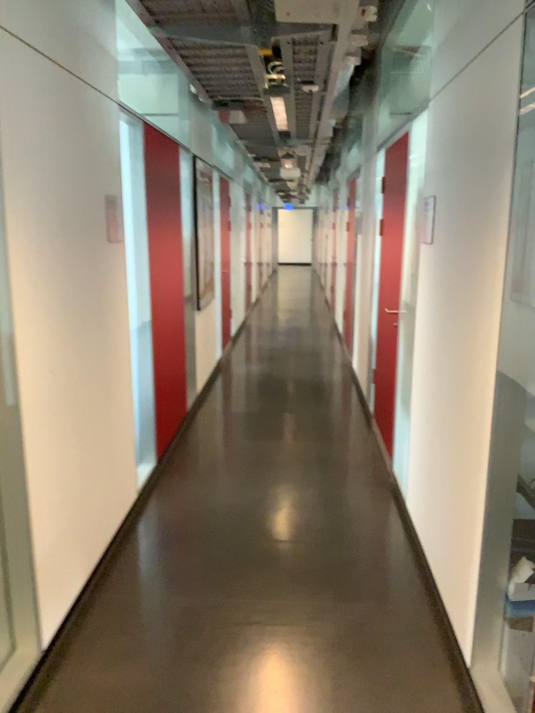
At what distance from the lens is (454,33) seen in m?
2.29

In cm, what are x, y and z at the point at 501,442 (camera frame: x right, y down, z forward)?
(73, 29, 185)

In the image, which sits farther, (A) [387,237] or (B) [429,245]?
(A) [387,237]

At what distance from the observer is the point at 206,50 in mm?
2504

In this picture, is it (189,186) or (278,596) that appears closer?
(278,596)

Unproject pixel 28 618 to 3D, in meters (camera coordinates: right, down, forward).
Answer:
(-0.82, 0.93, 2.06)

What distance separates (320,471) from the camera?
391 cm

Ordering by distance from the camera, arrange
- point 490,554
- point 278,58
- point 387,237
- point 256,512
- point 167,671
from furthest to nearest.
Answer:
point 387,237, point 256,512, point 278,58, point 167,671, point 490,554

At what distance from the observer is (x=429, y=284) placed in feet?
8.84

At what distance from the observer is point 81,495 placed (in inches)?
98.6

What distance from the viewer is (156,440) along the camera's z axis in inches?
153

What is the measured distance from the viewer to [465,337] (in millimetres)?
2146

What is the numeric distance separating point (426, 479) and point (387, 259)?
1.53 meters

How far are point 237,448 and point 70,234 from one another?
2.33 metres

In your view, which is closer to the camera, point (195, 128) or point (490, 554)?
point (490, 554)

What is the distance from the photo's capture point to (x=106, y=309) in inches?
110

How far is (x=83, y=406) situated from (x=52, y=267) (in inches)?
25.8

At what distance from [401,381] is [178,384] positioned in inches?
65.4

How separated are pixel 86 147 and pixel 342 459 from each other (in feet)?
8.56

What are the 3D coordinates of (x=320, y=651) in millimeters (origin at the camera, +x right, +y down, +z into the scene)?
(204, 1142, 2246)

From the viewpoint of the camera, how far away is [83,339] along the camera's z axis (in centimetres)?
250

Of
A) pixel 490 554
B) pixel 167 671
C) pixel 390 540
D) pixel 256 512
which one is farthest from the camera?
pixel 256 512

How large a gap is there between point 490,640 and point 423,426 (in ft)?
3.25
